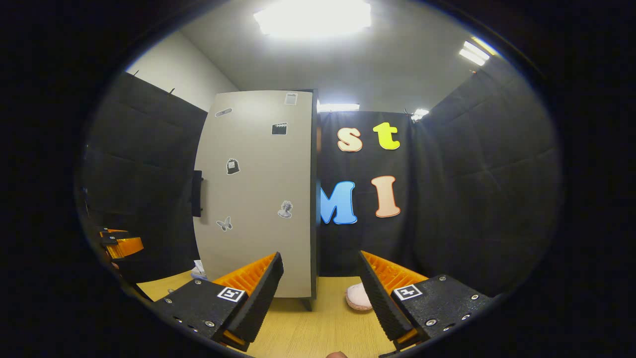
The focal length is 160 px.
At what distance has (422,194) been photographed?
803 millimetres

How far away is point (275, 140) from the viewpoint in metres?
0.421

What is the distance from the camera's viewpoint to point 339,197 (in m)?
0.945

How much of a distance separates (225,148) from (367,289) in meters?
0.476

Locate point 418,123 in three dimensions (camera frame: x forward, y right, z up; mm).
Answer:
(915, 729, 494)

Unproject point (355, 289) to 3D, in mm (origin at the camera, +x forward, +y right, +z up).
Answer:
(509, 151, -512)

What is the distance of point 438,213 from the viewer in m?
0.656

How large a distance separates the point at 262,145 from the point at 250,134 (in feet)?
0.192

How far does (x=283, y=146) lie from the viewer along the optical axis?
425mm

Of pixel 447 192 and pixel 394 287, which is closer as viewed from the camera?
pixel 394 287

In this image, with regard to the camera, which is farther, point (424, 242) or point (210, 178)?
point (424, 242)

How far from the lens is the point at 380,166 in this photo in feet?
3.184

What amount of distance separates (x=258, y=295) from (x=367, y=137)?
1.143 metres

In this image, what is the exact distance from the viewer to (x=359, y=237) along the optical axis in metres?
0.871

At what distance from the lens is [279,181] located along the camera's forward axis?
1.369 ft

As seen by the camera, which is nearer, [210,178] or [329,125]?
[210,178]

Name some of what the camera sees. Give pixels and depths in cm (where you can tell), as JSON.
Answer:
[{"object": "closed cabinet door", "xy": [258, 194], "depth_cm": 40.0}, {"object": "table", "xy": [318, 333]}, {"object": "slipper", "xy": [357, 297], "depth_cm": 44.9}]

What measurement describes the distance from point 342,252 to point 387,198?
1.518ft
